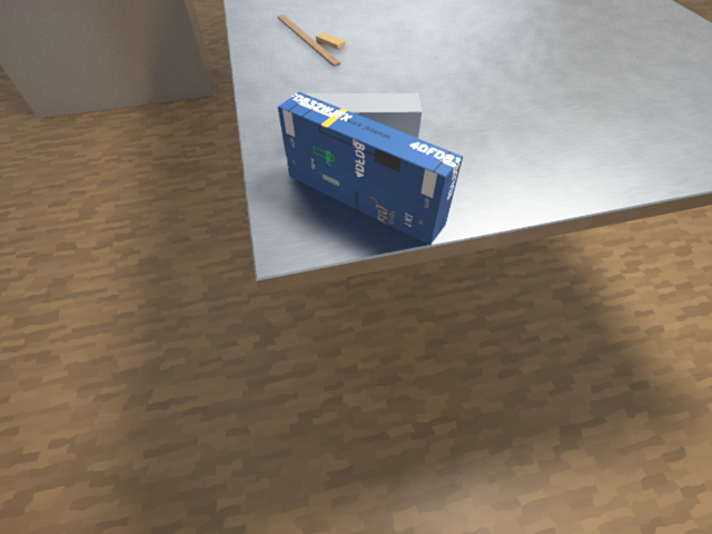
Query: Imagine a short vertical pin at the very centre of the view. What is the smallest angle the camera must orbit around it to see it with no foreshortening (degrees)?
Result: 53
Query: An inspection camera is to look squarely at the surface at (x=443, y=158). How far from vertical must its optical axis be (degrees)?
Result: 0
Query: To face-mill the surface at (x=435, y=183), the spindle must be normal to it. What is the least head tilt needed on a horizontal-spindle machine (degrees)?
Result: 0
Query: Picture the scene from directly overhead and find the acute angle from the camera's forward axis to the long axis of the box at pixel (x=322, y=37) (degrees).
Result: 50
